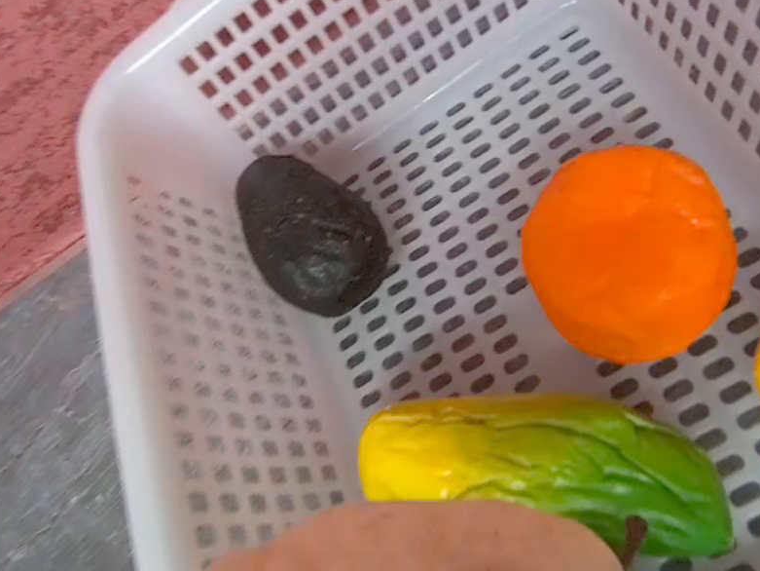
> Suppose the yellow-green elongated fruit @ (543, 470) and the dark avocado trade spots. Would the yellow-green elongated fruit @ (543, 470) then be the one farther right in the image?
no
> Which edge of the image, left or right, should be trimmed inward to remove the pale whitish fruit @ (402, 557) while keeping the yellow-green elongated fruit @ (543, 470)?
left
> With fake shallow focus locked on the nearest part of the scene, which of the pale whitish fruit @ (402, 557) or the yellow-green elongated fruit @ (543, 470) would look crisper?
the pale whitish fruit
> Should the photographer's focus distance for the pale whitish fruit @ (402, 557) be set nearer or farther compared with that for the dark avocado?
nearer
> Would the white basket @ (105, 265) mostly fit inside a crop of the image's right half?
no
